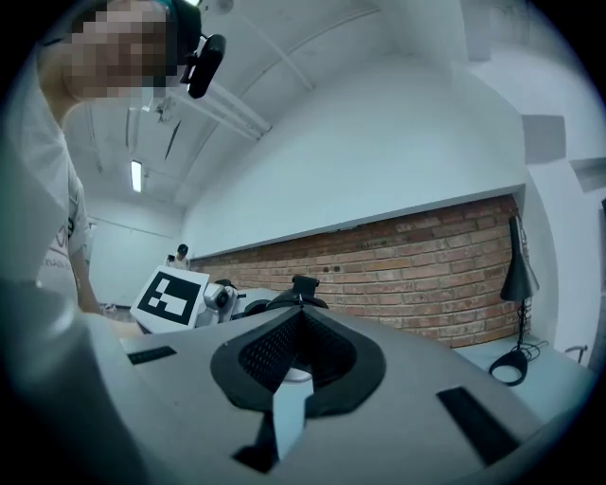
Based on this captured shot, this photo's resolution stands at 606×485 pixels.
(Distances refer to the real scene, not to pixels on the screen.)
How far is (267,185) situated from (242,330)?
119.1 centimetres

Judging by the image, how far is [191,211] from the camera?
2.463m

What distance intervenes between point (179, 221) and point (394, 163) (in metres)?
3.806

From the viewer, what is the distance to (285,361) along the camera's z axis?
0.081m

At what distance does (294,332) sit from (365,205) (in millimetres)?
664

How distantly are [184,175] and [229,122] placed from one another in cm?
168.0

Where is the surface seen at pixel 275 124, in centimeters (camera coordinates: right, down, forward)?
(-31.2, -124.8, 127.7)

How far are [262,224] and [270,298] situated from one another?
3.054 ft

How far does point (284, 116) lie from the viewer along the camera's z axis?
121.0 cm

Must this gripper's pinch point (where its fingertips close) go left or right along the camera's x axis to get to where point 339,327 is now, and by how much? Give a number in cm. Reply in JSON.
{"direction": "right", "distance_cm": 2.8}

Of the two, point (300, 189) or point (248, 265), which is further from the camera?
point (248, 265)

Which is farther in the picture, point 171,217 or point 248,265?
point 171,217

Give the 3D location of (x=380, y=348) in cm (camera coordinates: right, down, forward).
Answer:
(3.5, 5.0, 5.2)

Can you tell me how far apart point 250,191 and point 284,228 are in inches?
24.72

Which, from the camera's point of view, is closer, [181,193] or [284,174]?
[284,174]

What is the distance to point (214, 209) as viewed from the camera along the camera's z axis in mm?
1702

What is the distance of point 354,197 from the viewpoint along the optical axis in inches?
26.65

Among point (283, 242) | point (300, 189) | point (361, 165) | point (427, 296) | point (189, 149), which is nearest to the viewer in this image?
point (427, 296)

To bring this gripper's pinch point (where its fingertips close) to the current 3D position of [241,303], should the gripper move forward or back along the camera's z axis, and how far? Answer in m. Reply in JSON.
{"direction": "forward", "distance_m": 0.065}

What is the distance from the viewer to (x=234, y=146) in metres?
1.667

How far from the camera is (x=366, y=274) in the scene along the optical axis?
676 mm

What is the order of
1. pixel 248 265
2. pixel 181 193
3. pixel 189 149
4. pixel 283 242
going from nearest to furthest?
pixel 283 242 → pixel 248 265 → pixel 189 149 → pixel 181 193

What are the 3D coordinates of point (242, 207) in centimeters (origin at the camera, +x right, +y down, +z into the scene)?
(-57.9, -30.7, 127.4)

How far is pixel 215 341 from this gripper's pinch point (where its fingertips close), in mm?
64

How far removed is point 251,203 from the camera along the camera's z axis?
3.952 ft

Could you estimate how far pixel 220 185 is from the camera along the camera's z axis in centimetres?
176.4

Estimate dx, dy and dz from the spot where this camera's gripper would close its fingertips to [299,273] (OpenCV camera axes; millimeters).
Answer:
(-22, 161, 804)
